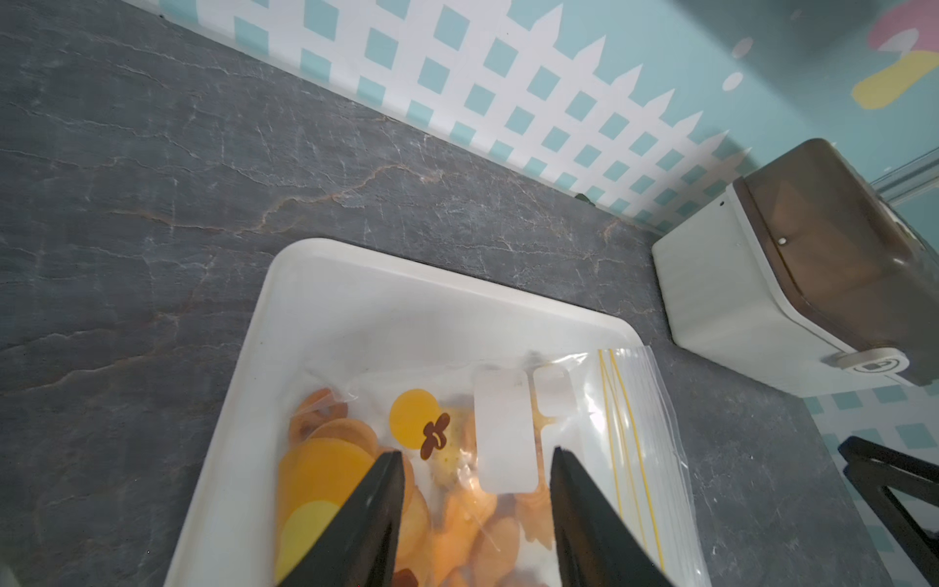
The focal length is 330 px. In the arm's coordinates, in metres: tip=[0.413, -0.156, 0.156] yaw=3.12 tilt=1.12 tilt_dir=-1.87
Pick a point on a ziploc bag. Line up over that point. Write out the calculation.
Ziploc bag: at (484, 530)
Spot straight below the gripper: (360, 493)
Gap right in the picture ≈ 0.080 m
Gap up in the picture ≈ -0.019 m
Picture right, in the arm's axes = (cos(yaw), sin(yaw)) = (cos(3.12), sin(3.12)) = (-1.000, 0.022)
Picture up, in the arm's axes = (-sin(yaw), cos(yaw)) = (-0.022, -1.000)
Move = gap right × picture right + gap up × picture up = 0.080 × (-1.000, 0.022) + (-0.019) × (-0.022, -1.000) = (-0.080, 0.021) m
Goal = tip + move = (0.413, -0.156) + (-0.080, 0.021) = (0.333, -0.135) m
Length of the move = √((-0.080)² + 0.021²) = 0.083 m
Lined up before the move (within 0.02 m)? 0.083 ≥ 0.02, so no
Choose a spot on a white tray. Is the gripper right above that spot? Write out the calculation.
White tray: at (357, 308)
Spot straight below the gripper: (360, 493)
Gap right in the picture ≈ -0.023 m
Gap up in the picture ≈ 0.112 m
Picture right, in the arm's axes = (cos(yaw), sin(yaw)) = (cos(3.12), sin(3.12)) = (-1.000, 0.022)
Picture up, in the arm's axes = (-sin(yaw), cos(yaw)) = (-0.022, -1.000)
Move = gap right × picture right + gap up × picture up = -0.023 × (-1.000, 0.022) + 0.112 × (-0.022, -1.000) = (0.021, -0.113) m
Goal = tip + move = (0.413, -0.156) + (0.021, -0.113) = (0.434, -0.269) m
Length of the move = √(0.021² + (-0.113)²) = 0.115 m
Lined up (within 0.02 m)? 0.115 ≥ 0.02, so no
